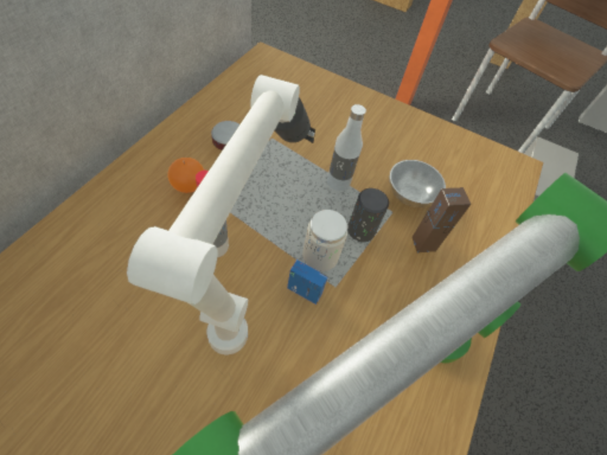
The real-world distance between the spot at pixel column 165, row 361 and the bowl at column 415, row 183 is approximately 27.8 in.
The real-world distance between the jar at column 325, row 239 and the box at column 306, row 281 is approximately 3.4 in.
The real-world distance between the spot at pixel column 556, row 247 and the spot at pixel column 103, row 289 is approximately 29.9 in.
